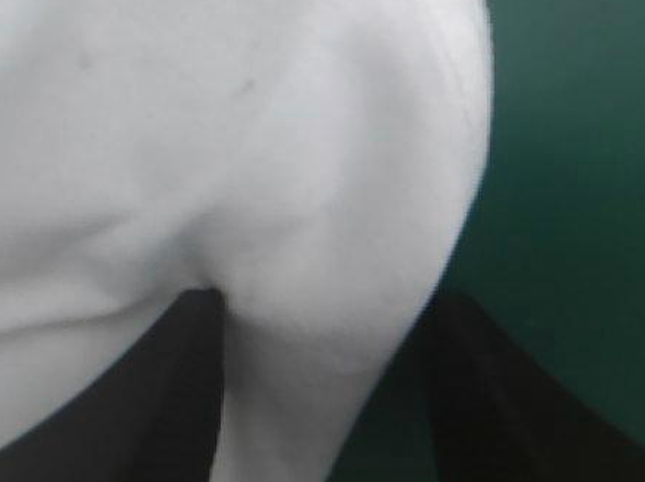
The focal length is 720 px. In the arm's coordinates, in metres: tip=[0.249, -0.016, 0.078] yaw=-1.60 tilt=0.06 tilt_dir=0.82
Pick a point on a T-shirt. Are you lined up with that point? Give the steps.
T-shirt: at (145, 57)
Going straight down, the gripper lands at: (326, 344)
Gap right in the picture ~ -0.029 m
Gap up in the picture ~ 0.048 m
Picture right, in the arm's axes = (cos(yaw), sin(yaw)) = (cos(-1.60), sin(-1.60)) = (-0.029, -1.000)
Picture up, in the arm's axes = (-sin(yaw), cos(yaw)) = (1.000, -0.029)
Move = gap right * picture right + gap up * picture up = -0.029 * (-0.029, -1.000) + 0.048 * (1.000, -0.029) = (0.049, 0.028) m
New position = tip + move = (0.249, -0.016) + (0.049, 0.028) = (0.298, 0.012) m
Distance to move = sqrt(0.049**2 + 0.028**2) = 0.056 m
Lined up (within 0.02 m)? 0.056 >= 0.02, so no
